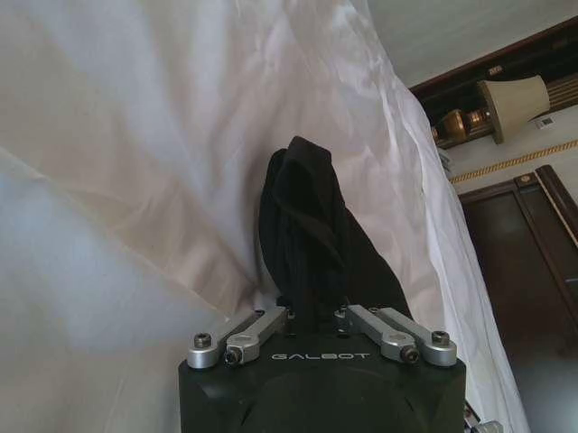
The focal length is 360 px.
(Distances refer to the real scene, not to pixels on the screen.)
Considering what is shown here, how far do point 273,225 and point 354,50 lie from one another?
490 millimetres

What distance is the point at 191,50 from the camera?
0.174 m

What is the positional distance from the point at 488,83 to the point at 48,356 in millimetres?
2654

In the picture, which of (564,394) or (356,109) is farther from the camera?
(564,394)

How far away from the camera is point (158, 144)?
0.499 feet

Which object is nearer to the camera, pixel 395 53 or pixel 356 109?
pixel 356 109

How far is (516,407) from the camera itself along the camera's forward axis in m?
0.777

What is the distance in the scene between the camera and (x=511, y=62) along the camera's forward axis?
3.035 meters

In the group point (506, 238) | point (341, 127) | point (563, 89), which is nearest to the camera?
point (341, 127)

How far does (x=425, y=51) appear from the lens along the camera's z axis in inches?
125.55

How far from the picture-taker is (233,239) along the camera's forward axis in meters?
0.188

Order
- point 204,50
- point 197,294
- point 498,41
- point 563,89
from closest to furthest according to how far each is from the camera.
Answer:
point 197,294 < point 204,50 < point 563,89 < point 498,41

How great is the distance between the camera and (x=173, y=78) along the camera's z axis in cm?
16.1

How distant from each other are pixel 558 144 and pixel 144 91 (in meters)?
2.623

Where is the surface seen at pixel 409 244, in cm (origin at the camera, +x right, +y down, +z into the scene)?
(18.4, 3.6, 55.1)

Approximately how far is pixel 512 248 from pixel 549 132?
0.940 m

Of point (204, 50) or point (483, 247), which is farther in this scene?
point (483, 247)

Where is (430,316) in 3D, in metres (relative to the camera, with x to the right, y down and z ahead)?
(0.222, 0.151, 0.562)

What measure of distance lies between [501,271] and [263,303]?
6.363ft

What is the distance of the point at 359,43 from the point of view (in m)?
0.648

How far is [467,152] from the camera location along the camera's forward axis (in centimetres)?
246.8

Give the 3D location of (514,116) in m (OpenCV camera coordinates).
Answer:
(1.366, -0.638, 2.154)

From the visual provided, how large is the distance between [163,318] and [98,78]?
0.308ft
